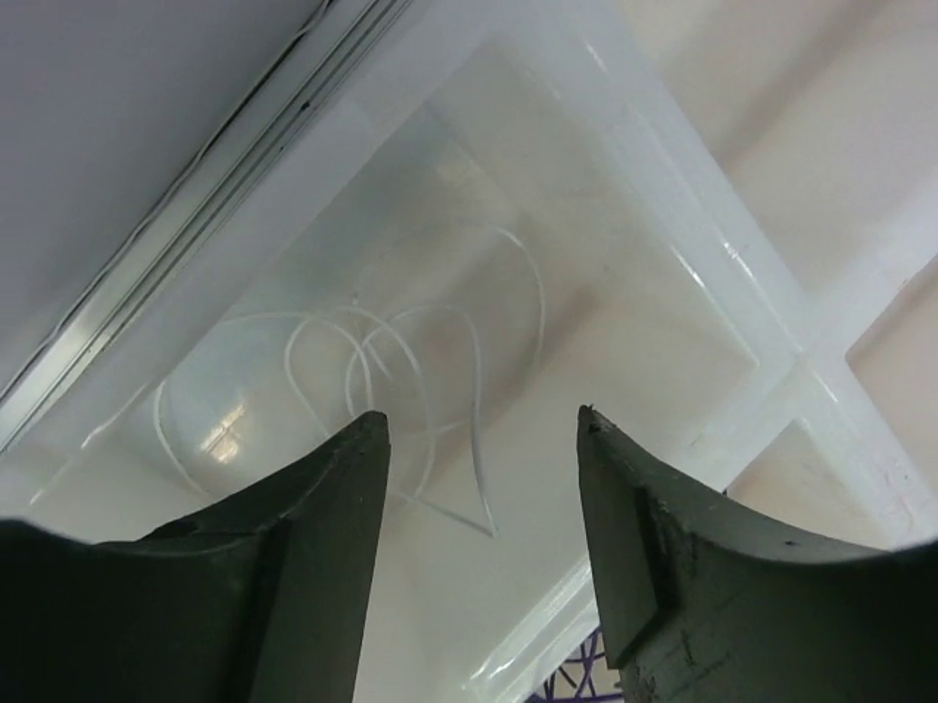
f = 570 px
Is the white plastic divided tray at (529, 245) left or right of the gripper, and by how much, in cm?

right 1.7 cm

After going 10 cm forward, am I still short of the white plastic divided tray at (529, 245)? Reply YES or NO.

NO

